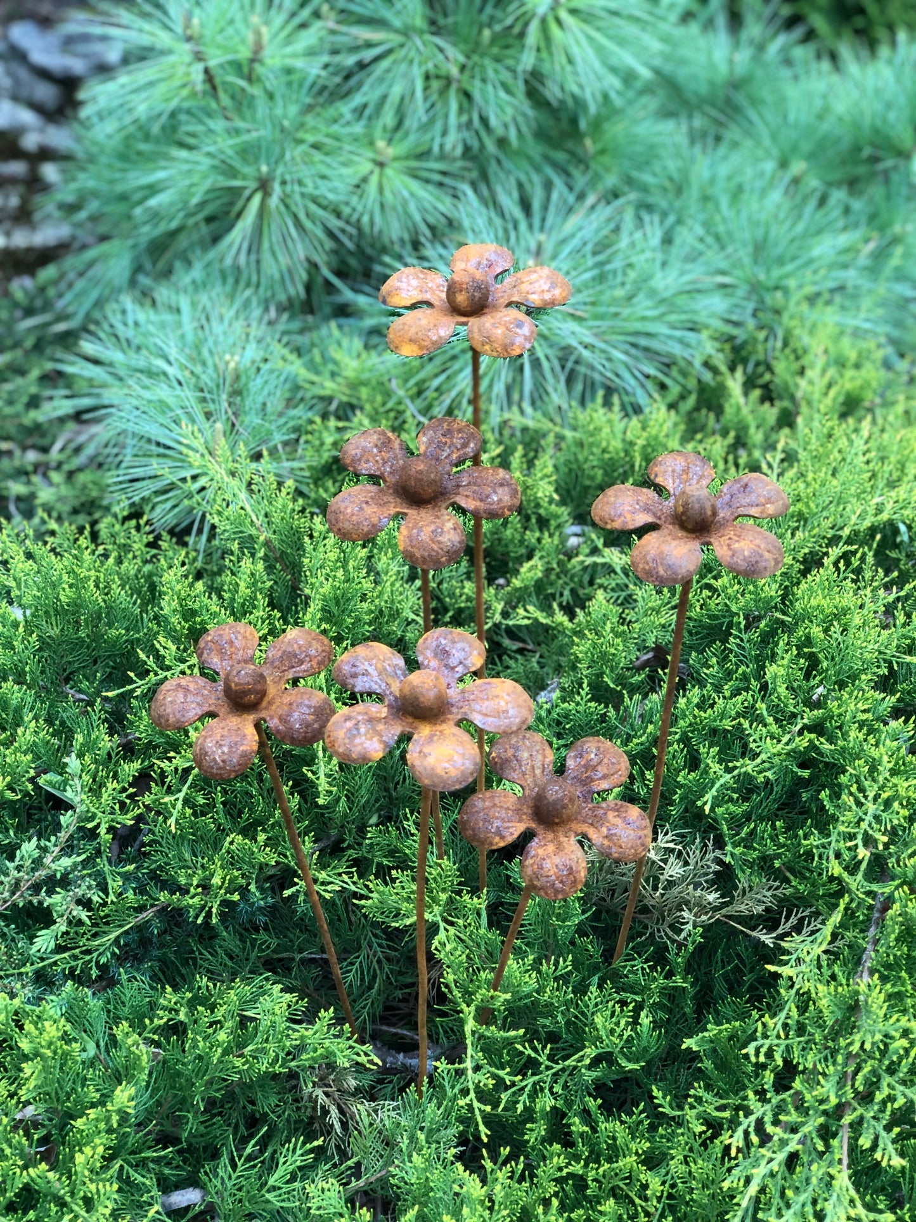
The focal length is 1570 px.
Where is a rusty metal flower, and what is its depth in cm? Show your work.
Location: (423, 706)
Edge pixels: (335, 714), (532, 706)
Apparent size = √((532 - 335)² + (714 - 706)²) = 197 px
Physical size ≈ 8.7 cm
Depth = focal length × physical size / apparent size = 1570 × 8.7 / 197 = 69.3 cm
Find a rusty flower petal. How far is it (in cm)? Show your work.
Location: (363, 732)
Edge pixels: (325, 744), (402, 721)
Apparent size = √((402 - 325)² + (744 - 721)²) = 80 px
Physical size ≈ 3.5 cm
Depth = focal length × physical size / apparent size = 1570 × 3.5 / 80 = 68.7 cm
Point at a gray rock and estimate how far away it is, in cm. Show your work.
Location: (65, 49)
Edge pixels: (6, 35), (120, 60)
Apparent size = √((120 - 6)² + (60 - 35)²) = 117 px
Physical size ≈ 11.9 cm
Depth = focal length × physical size / apparent size = 1570 × 11.9 / 117 = 159.7 cm
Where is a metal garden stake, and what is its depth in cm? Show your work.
Location: (486, 340)
Edge pixels: (471, 247), (482, 887)
Apparent size = √((482 - 471)² + (887 - 247)²) = 640 px
Physical size ≈ 31.1 cm
Depth = focal length × physical size / apparent size = 1570 × 31.1 / 640 = 76.3 cm
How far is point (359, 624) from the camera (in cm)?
93.0
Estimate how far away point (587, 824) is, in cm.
72.0
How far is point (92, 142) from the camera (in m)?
1.41
